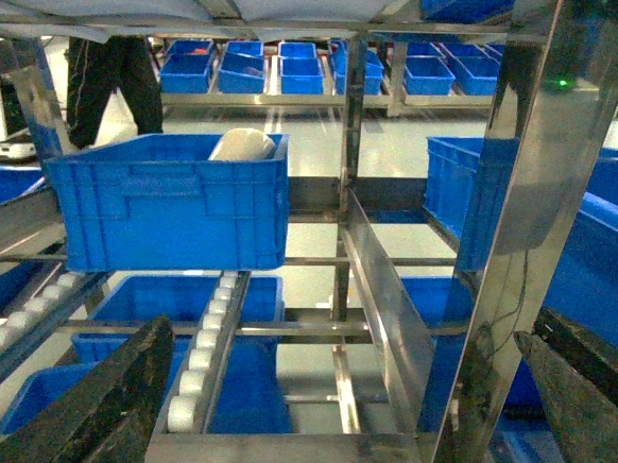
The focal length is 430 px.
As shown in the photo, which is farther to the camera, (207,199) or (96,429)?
(207,199)

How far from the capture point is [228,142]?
0.873 metres

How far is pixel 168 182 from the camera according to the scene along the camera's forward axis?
22.61 inches

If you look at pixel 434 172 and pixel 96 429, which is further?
pixel 434 172

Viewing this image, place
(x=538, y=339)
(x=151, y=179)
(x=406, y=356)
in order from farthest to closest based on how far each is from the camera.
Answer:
(x=151, y=179), (x=406, y=356), (x=538, y=339)

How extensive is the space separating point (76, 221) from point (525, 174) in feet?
1.911

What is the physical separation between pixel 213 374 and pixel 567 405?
1.296ft

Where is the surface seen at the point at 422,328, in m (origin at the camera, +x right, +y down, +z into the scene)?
(0.110, 0.095, 0.413)

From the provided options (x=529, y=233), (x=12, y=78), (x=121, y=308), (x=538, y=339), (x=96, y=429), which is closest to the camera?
(x=96, y=429)

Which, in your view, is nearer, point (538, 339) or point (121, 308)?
point (538, 339)

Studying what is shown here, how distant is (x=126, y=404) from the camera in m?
0.079

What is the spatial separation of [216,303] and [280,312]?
1.422 feet

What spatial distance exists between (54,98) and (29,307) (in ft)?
1.790

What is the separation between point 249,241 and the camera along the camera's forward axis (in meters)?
0.615

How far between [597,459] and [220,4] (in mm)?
547

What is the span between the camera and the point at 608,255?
346mm

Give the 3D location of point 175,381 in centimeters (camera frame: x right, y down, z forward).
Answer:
(-13.0, 14.8, 41.9)

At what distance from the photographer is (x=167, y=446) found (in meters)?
0.340

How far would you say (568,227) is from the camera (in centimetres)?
20.5

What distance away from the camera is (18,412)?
2.250ft

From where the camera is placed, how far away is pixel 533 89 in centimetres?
17.5

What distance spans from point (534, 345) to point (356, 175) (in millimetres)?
898

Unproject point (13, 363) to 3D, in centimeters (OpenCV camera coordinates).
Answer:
(-32.3, 14.5, 47.0)
